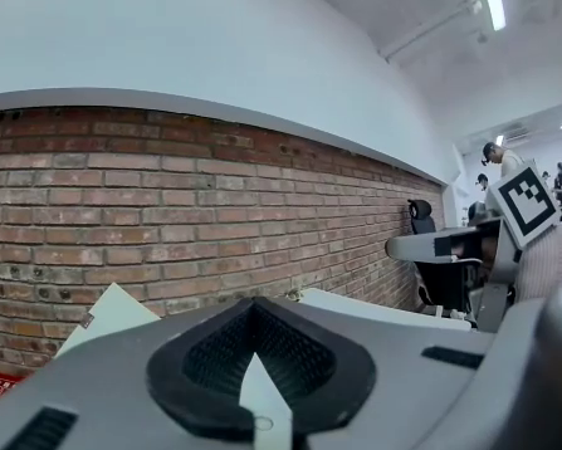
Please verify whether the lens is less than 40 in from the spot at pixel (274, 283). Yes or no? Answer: yes
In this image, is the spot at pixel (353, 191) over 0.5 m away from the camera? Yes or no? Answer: yes
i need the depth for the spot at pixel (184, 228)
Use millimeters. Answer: 553 mm
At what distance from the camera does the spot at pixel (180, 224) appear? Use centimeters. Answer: 54.7 cm
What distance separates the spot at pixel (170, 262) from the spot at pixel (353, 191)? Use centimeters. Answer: 99.8 cm
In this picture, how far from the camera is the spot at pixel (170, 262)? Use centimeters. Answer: 52.4 cm
